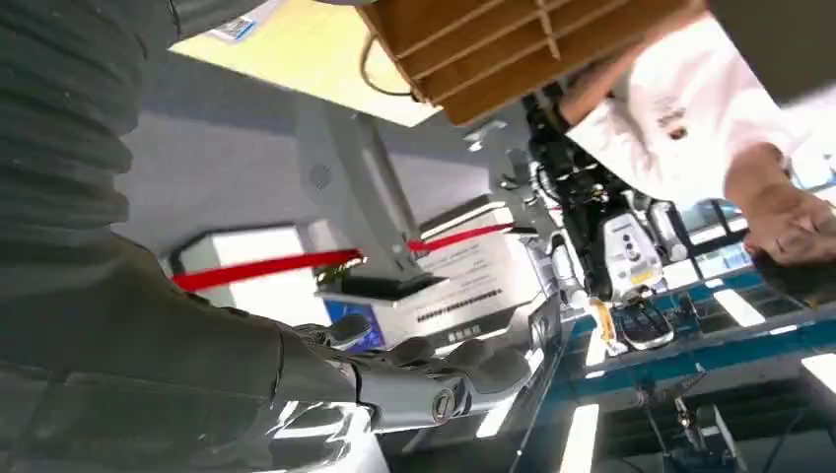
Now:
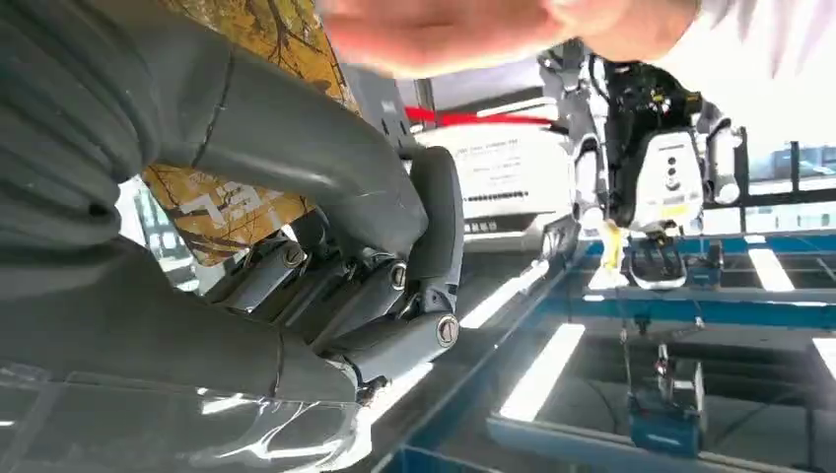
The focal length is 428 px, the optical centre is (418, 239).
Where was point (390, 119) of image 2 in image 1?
[401, 257]
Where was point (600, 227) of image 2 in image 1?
[587, 305]
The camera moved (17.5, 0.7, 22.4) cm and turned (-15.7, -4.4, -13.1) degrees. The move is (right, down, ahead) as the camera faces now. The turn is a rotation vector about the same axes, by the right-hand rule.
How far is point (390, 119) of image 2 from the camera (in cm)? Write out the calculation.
Same point in image 1: (401, 257)
Lens distortion: small
With the camera's turn undone = (401, 257) rotated by (15.7, 4.4, 13.1) degrees = (444, 138)
Disparity in x = 444 − 390 = 54 px
Pixels from centre = 444 − 418 = 26 px
Depth = (focal length × move right − pixels from centre × move ahead) ÷ disparity = (428 × 17.5 − 26 × 22.4) ÷ 54 = (7490 − 582.4) ÷ 54 = 6907.6 ÷ 54 = 127.9 cm
